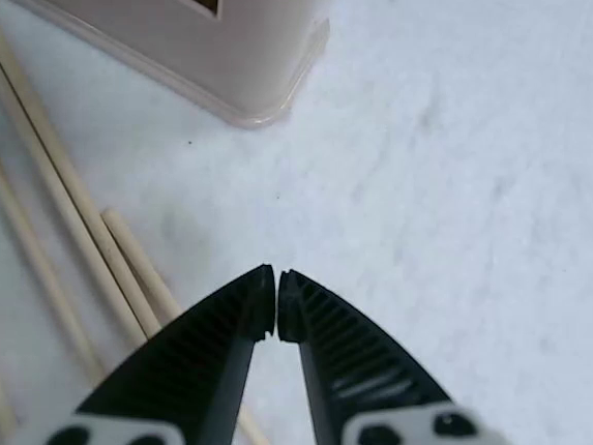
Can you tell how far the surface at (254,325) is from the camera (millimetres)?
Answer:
117 millimetres
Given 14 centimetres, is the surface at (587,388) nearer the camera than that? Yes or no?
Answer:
no
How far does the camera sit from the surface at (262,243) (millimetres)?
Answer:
190 millimetres
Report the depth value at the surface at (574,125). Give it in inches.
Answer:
9.4 inches
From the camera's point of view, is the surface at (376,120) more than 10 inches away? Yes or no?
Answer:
no
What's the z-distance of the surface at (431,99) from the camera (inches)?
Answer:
8.8 inches
